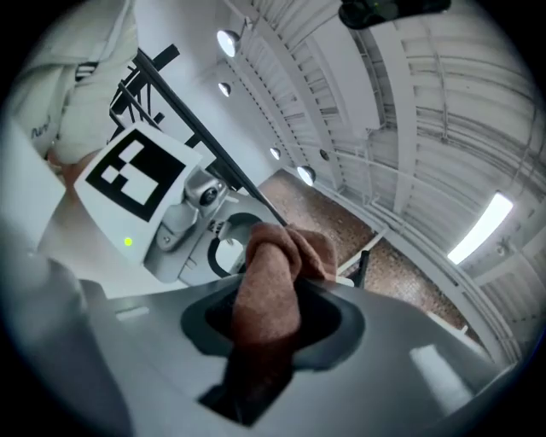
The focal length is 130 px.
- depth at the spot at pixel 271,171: 651 centimeters
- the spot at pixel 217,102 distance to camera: 389 centimeters
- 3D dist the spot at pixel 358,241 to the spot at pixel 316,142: 289 centimeters
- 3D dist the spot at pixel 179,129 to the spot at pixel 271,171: 448 centimeters
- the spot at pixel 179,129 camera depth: 298 centimeters
